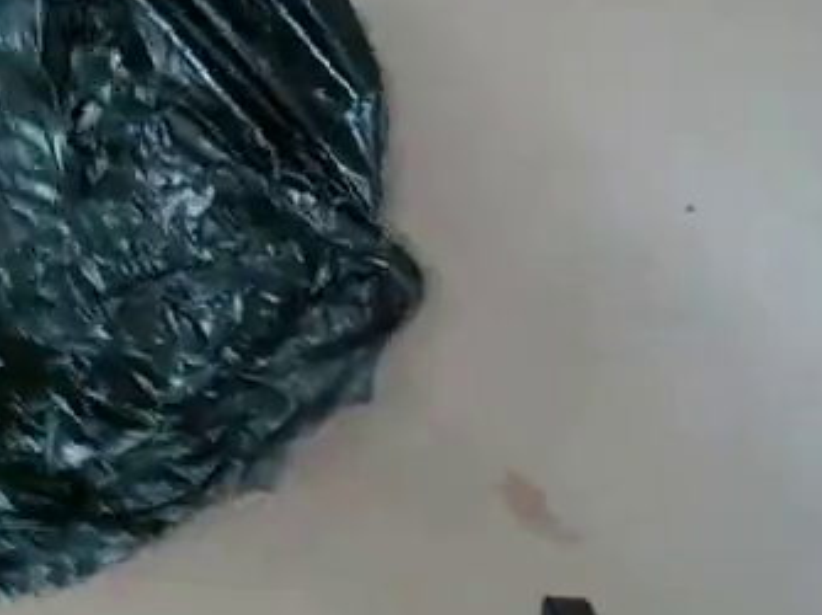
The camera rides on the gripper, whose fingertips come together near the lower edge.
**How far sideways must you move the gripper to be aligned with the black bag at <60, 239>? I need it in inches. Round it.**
5 inches to the left

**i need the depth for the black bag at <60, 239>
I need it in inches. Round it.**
approximately 20 inches

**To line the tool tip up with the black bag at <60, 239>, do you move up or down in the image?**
up

